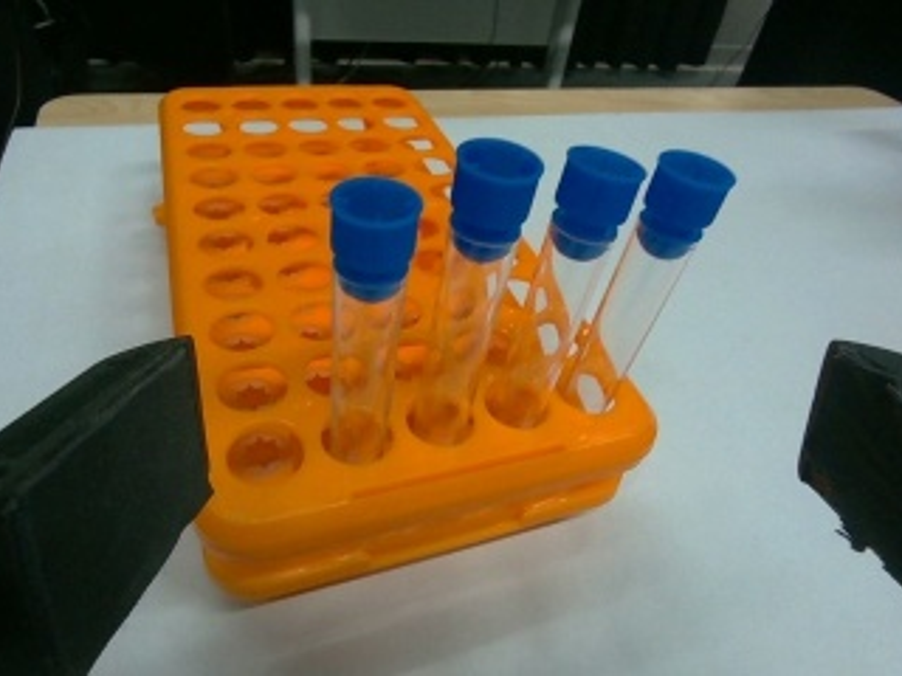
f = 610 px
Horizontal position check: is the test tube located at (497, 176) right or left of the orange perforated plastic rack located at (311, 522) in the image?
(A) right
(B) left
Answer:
A
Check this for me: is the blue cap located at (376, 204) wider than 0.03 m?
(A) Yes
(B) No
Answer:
B
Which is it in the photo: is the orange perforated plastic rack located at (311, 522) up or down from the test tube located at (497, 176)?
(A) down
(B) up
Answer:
A
